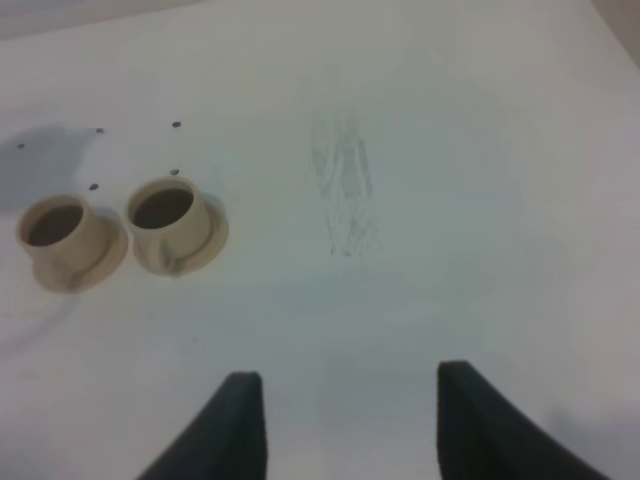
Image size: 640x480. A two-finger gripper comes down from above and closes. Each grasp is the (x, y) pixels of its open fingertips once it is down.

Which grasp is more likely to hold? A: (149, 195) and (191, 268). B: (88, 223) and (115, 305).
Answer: A

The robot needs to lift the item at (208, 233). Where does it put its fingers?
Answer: [[121, 251], [220, 205]]

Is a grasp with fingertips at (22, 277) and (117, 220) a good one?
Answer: Yes

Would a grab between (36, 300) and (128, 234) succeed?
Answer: No

